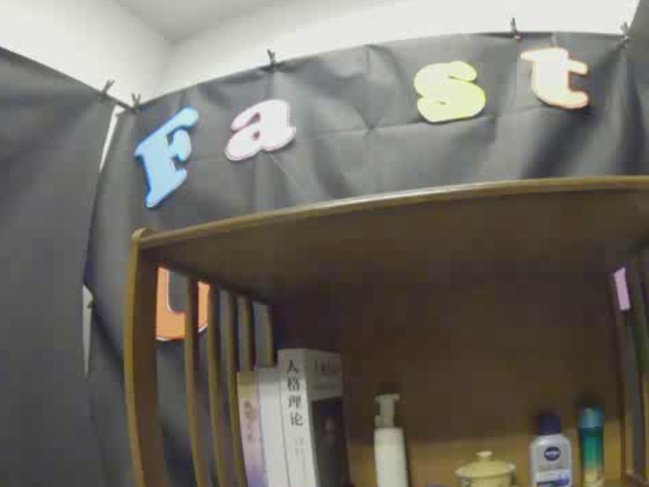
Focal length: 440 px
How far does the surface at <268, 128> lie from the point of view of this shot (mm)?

about 1331 mm

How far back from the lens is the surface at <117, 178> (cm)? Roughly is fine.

about 144 cm

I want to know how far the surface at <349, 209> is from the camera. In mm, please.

about 378 mm

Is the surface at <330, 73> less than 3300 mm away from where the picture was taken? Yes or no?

yes

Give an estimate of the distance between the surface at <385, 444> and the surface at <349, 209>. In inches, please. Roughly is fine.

about 16 in

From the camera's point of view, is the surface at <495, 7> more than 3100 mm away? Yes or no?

no

